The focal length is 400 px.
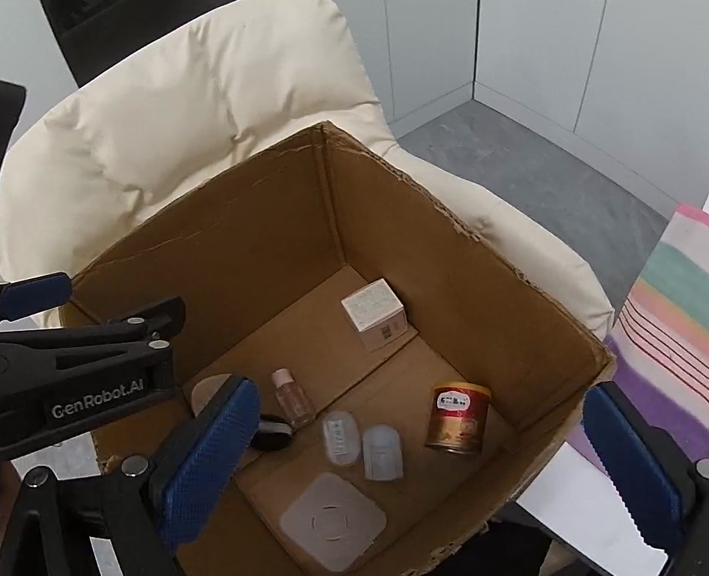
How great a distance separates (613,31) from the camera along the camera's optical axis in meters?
0.702

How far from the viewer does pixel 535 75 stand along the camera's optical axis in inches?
40.26

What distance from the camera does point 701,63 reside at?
54.7 cm

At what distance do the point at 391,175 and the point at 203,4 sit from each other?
26.31 inches

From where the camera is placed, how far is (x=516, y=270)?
0.231 metres

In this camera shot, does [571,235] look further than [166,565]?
Yes

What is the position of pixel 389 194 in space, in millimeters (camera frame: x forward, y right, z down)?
(304, 26, -72)

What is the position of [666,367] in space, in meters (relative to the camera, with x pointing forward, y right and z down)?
(0.322, 0.322, 0.090)

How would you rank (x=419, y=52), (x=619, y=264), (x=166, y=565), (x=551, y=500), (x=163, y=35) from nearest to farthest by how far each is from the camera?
(x=166, y=565) → (x=551, y=500) → (x=163, y=35) → (x=619, y=264) → (x=419, y=52)

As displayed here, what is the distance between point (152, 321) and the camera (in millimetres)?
154

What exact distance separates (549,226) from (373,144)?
71.9cm

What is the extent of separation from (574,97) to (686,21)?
45.7cm

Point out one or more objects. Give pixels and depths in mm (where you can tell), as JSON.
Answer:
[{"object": "open cardboard box", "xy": [261, 223], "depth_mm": 362}, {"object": "grey band", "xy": [272, 434]}, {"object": "red can", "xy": [460, 418], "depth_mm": 339}]

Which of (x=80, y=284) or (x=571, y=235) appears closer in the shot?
(x=80, y=284)

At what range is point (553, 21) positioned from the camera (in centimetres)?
83.1

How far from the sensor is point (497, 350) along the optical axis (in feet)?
1.010

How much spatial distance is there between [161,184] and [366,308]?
0.277 meters

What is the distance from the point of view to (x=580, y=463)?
301 mm
